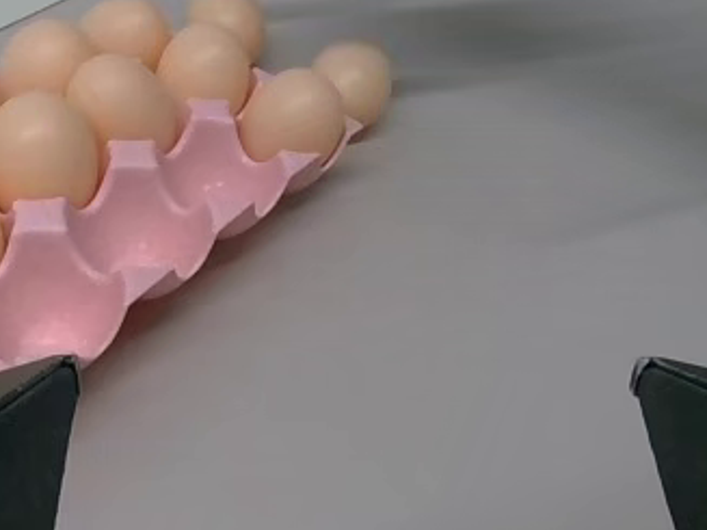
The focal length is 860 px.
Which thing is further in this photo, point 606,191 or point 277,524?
point 606,191

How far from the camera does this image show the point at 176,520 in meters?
0.232

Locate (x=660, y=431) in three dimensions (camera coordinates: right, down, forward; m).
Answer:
(0.035, 0.019, 0.100)

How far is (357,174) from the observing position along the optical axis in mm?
373

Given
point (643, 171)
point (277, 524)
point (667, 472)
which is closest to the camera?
point (667, 472)

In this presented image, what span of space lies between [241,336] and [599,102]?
0.250 metres

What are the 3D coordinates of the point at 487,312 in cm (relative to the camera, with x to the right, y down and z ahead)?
(4.9, 1.8, 32.1)

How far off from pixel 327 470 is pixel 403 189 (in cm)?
15.2

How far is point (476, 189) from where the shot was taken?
37.8 cm

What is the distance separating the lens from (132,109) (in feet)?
1.005

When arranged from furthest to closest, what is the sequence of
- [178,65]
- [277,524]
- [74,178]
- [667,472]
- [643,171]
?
[643,171] > [178,65] > [74,178] > [277,524] > [667,472]

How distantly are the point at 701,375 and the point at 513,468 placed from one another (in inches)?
7.18

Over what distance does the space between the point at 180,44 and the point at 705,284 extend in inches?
9.13

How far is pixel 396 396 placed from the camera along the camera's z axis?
0.281 metres

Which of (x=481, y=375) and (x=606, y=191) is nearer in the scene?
(x=481, y=375)

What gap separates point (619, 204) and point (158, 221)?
8.07 inches

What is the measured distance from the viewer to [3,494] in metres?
0.072

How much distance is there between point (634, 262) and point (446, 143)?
9.9 centimetres

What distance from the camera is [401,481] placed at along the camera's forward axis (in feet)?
0.840

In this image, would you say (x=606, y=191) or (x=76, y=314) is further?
(x=606, y=191)

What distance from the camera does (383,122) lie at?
406 mm

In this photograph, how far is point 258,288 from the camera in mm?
310

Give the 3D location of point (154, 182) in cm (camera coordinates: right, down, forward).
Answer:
(-6.9, -2.8, 29.4)
